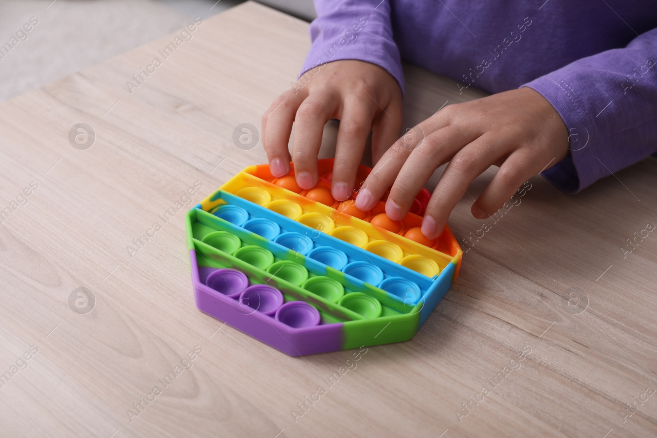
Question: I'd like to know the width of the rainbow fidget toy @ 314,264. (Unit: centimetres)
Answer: About 12.0 cm.

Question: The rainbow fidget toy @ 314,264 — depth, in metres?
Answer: It's about 0.337 m away.

